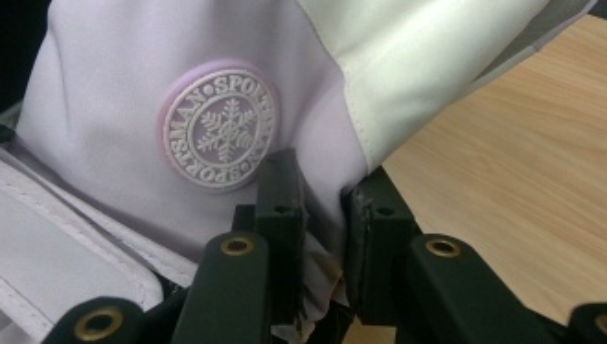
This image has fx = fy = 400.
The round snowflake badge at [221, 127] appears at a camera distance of four inches.
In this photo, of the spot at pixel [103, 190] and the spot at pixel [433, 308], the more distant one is the spot at pixel [103, 190].
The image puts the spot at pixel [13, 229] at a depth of three inches.
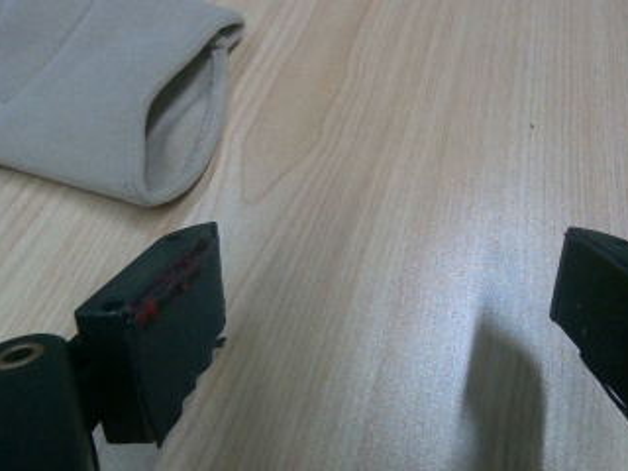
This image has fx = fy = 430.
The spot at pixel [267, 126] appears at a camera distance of six inches.
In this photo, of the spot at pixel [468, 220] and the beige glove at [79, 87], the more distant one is the beige glove at [79, 87].
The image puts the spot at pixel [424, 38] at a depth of seven inches.
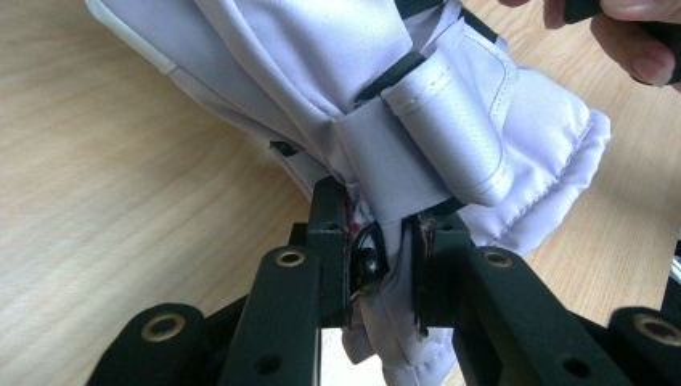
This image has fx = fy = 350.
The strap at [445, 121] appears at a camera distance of three inches.
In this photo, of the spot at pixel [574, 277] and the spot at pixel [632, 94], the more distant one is the spot at pixel [632, 94].
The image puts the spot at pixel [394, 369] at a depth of four inches.
